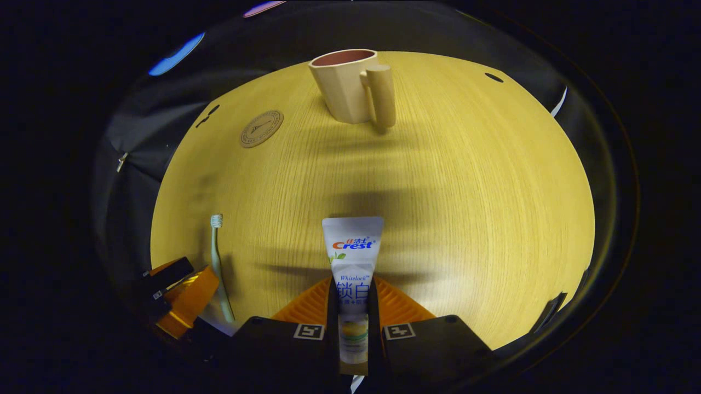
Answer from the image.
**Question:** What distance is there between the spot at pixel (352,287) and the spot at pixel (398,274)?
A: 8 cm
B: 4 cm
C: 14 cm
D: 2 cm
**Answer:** B

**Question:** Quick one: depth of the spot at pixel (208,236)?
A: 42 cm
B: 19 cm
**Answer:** B

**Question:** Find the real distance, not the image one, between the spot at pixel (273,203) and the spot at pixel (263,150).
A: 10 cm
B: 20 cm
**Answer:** A

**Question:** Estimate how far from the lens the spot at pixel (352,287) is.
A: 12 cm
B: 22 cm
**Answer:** A

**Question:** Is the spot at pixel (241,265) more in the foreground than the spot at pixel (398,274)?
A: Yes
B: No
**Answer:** B

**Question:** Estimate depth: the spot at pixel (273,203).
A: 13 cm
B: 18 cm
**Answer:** B

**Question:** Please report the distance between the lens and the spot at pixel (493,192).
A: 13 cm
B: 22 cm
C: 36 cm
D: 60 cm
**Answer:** A

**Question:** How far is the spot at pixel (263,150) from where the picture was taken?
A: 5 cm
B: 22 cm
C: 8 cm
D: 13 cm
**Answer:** B

